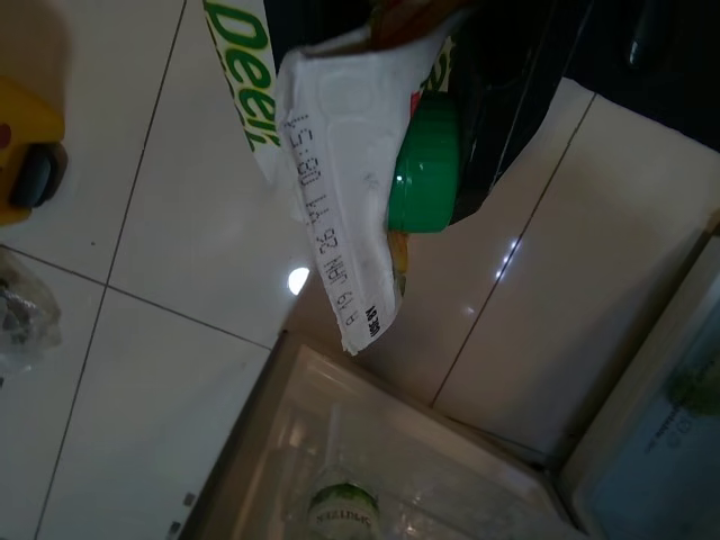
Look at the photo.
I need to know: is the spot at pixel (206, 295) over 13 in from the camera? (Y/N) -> Y
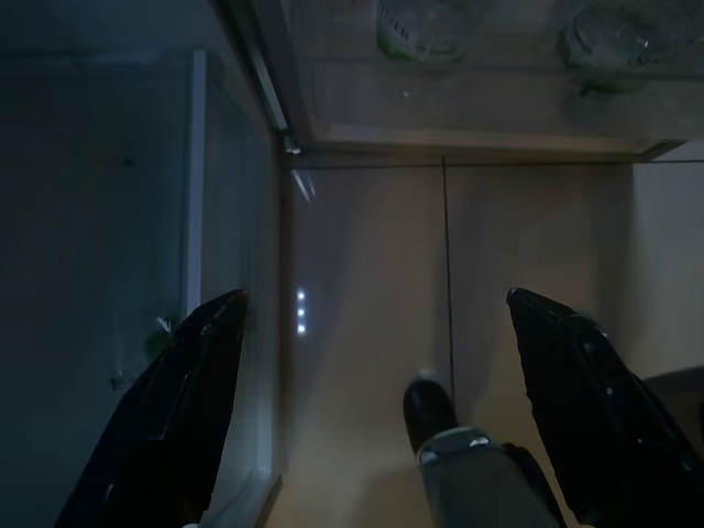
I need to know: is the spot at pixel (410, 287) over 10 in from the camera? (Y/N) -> Y
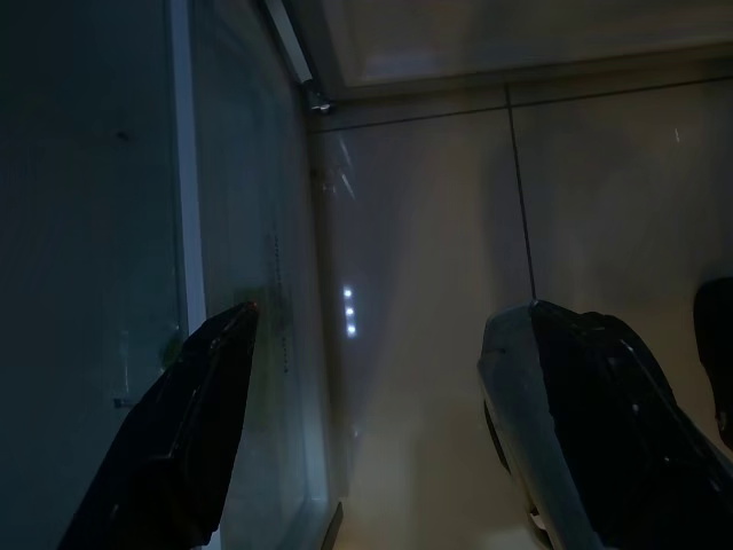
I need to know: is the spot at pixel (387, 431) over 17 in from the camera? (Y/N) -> Y
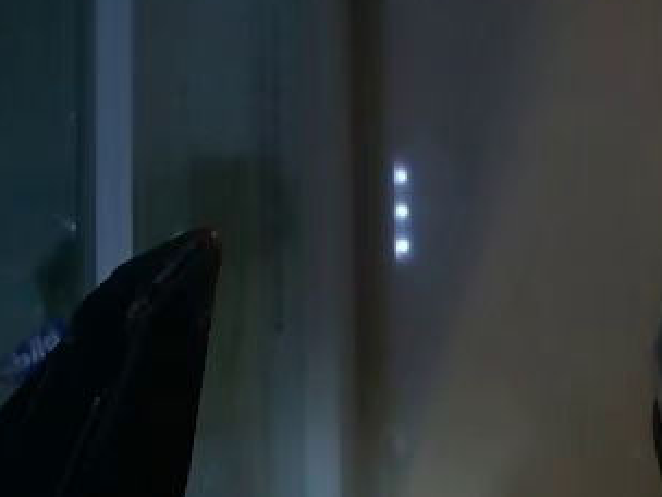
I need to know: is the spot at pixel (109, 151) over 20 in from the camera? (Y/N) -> N
